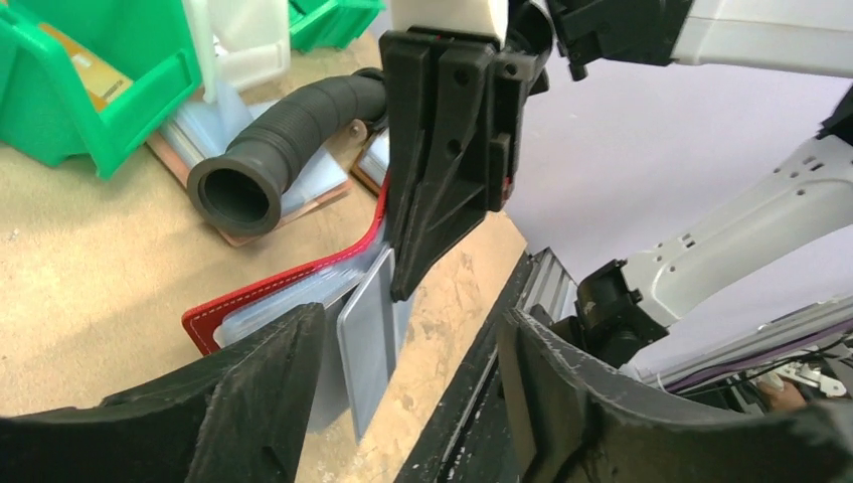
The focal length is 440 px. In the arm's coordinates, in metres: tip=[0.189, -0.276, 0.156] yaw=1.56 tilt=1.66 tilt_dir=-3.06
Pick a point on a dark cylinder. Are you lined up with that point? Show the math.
Dark cylinder: at (280, 131)
Where the gripper would land, going straight down: (217, 454)
Gap right in the picture ~ -0.058 m, after correcting for the viewing angle (in raw pixels, the point is right of the landing spot)
Gap up in the picture ~ 0.172 m
Picture right, in the arm's axes = (cos(yaw), sin(yaw)) = (cos(1.56), sin(1.56)) = (0.011, 1.000)
Picture up, in the arm's axes = (-sin(yaw), cos(yaw)) = (-1.000, 0.011)
Move = gap right * picture right + gap up * picture up = -0.058 * (0.011, 1.000) + 0.172 * (-1.000, 0.011) = (-0.173, -0.056) m
Goal = tip + move = (0.189, -0.276) + (-0.173, -0.056) = (0.016, -0.332) m
Length of the move = sqrt((-0.173)**2 + (-0.056)**2) = 0.182 m
Lined up (within 0.02 m)? 0.182 >= 0.02, so no
